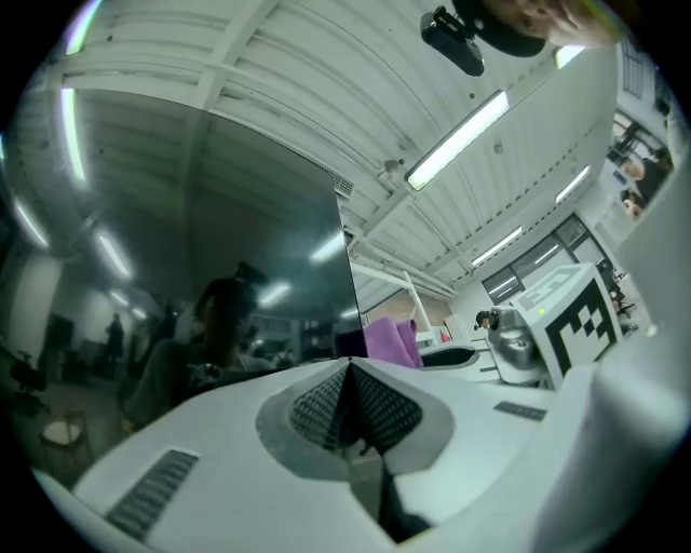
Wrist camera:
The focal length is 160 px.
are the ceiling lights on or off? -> the ceiling lights are on.
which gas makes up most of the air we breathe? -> nitrogen
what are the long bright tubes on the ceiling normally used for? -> lighting up the room
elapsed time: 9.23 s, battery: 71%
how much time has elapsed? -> 9.23 seconds have elapsed.
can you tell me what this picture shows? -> it's a fisheye view of a workshop or office-like room, with a gripper at the bottom, a big dark glossy panel on the left, a purple cloth, a white box with a black and white marker on it, and lights along a white ceiling.
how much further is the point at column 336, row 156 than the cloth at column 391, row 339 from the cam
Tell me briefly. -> Something like 1.11m.
